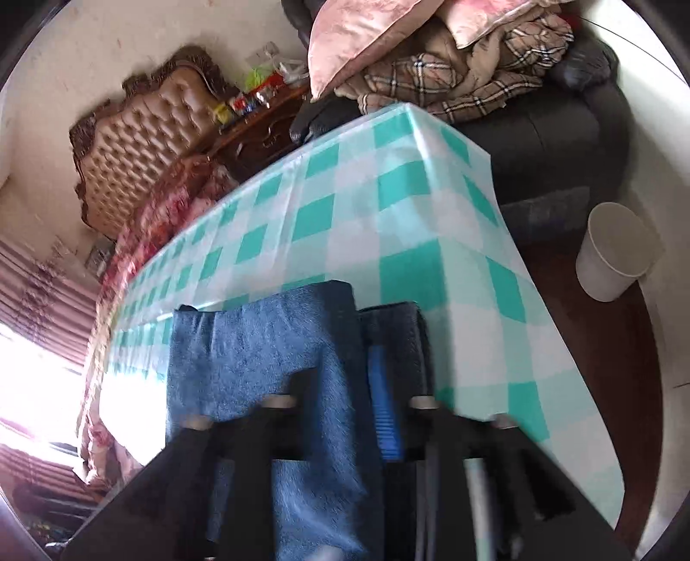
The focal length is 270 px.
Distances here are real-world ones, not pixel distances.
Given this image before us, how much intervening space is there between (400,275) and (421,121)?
217mm

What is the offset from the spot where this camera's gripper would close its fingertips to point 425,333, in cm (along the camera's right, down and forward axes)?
(4.8, -0.8, 3.5)

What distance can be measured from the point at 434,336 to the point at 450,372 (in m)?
0.027

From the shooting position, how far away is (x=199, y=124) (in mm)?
1147

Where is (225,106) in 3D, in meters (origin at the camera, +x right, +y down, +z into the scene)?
(-0.637, -0.945, 1.041)

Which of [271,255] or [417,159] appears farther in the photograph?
[271,255]

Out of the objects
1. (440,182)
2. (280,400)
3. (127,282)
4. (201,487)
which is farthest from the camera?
(127,282)

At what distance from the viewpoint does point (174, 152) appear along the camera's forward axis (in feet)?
4.242

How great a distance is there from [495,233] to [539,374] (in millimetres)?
146

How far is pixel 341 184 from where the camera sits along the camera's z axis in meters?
0.310

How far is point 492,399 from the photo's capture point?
146 millimetres

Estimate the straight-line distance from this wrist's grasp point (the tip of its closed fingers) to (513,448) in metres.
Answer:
0.087

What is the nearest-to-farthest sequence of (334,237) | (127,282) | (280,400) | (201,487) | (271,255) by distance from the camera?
(201,487) → (280,400) → (334,237) → (271,255) → (127,282)

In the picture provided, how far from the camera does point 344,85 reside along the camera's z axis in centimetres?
44.4

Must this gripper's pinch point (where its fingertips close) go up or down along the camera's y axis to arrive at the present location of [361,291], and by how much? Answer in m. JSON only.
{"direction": "up", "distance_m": 0.035}

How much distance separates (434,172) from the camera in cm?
23.8

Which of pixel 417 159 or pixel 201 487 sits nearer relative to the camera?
pixel 201 487

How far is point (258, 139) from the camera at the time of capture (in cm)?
94.9

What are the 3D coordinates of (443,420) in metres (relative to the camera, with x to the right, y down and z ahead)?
(0.030, 0.042, 0.074)

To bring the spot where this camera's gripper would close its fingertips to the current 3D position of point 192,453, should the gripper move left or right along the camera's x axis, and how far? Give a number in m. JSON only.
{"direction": "left", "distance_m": 0.045}

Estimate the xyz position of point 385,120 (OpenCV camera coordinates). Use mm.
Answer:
(53, -236, 320)

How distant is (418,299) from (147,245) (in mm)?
1268

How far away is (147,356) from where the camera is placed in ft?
1.484

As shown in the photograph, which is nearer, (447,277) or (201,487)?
(201,487)

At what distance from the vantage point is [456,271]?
18.3 cm

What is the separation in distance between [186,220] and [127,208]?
4.461ft

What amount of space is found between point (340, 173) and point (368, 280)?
0.565 ft
